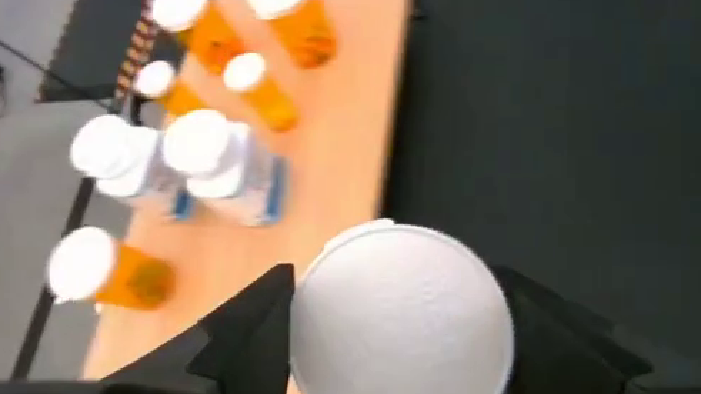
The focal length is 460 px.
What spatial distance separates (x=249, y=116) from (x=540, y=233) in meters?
0.23

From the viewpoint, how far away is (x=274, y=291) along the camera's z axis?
0.09 m

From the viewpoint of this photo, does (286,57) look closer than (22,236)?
Yes

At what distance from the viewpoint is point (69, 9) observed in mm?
2137

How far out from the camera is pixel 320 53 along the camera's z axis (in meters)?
0.36

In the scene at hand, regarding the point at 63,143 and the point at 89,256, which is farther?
the point at 63,143

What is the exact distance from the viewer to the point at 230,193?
10.87 inches

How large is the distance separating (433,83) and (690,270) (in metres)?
0.22

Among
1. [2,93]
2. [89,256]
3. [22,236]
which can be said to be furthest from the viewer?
[2,93]

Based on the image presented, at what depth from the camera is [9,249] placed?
5.517ft

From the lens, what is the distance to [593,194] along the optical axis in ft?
1.02

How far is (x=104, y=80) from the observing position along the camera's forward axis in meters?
1.86

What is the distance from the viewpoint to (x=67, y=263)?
279mm

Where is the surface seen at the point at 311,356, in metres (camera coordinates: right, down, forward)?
(-0.008, 0.031, 0.090)

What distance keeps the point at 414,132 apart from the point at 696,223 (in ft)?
0.65

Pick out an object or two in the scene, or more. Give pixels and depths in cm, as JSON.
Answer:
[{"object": "white cap", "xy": [400, 336], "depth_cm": 8.8}]

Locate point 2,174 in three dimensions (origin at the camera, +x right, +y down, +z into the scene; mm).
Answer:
(-1407, -89, 1855)

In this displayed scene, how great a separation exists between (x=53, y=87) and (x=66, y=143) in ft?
1.11
